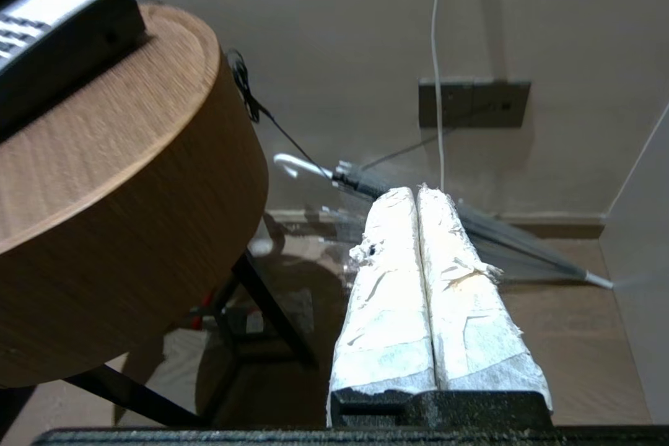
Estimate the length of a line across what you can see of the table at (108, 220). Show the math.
True size ≈ 20.6 cm
Edges: (21, 129), (191, 307)
Apparent size = √((191 - 21)² + (307 - 129)²) = 246 px
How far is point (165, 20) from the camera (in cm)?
44.4
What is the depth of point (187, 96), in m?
0.347
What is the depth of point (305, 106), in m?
0.689
